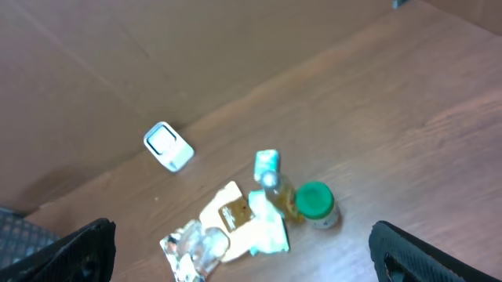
Query: Give the fingertip-relative position of the teal-and-white wipes packet at pixel column 272, row 243, gripper frame. [meters]
Result: 0.045 to the right, 0.321 down and 0.298 forward
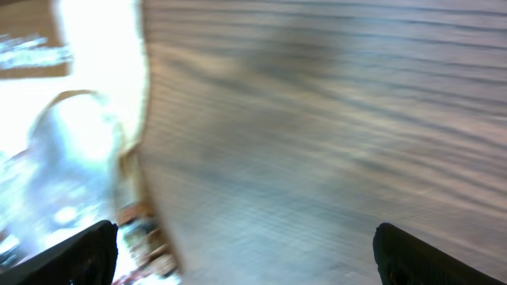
Query: Give the fingertip-relative position of the label at pixel column 36, row 56, gripper frame. [meters]
Result: 0.138 to the left, 0.053 up and 0.097 forward
